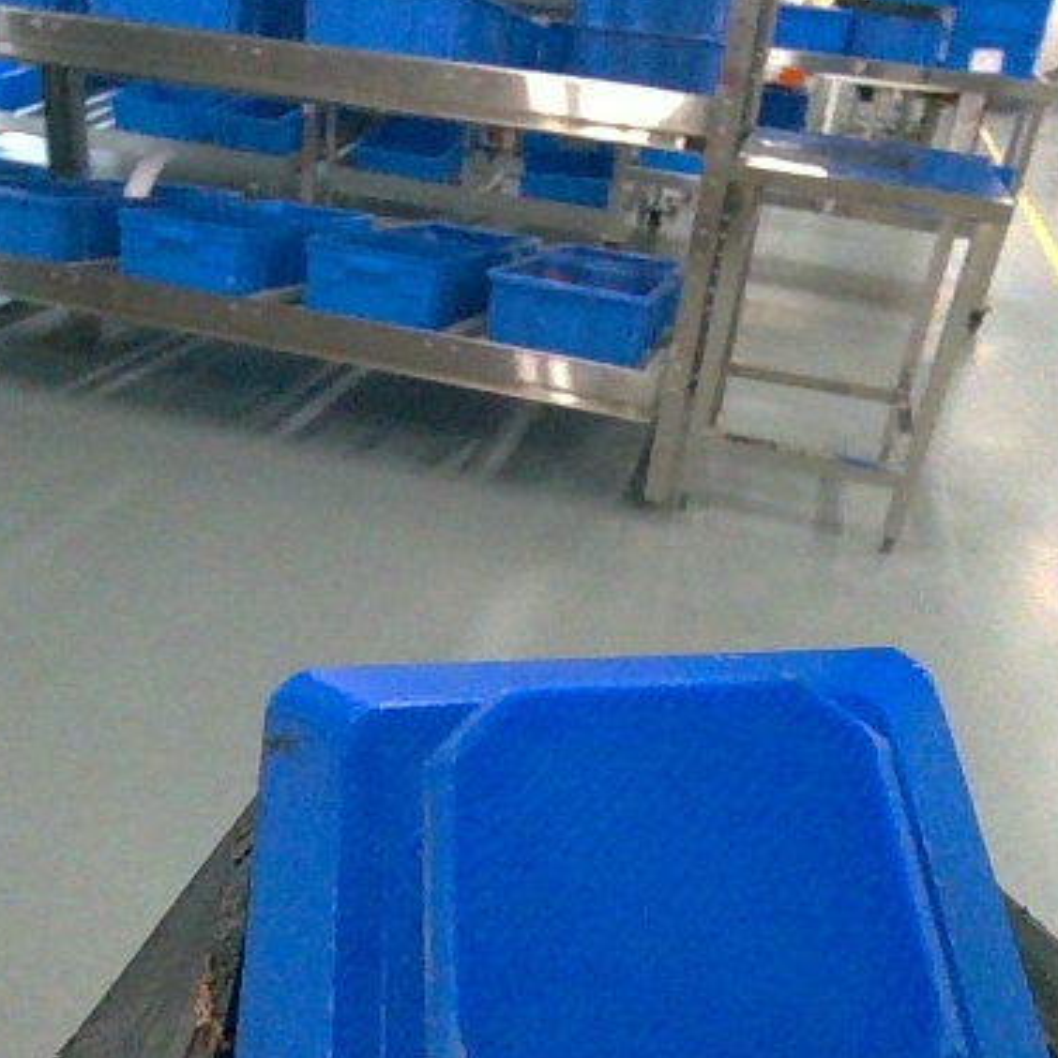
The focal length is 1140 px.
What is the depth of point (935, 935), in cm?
6.7
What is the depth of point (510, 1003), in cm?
6.4
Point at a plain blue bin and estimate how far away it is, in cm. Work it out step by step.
Pixel: (623, 938)
Edge pixels: (246, 935), (1011, 935)
Size in the image = 1011 - 246 = 765 px
Actual size ~ 4.7 cm
Depth = focal length * actual size / size in the image = 1140 * 4.7 / 765 = 7.0 cm
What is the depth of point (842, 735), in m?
0.073
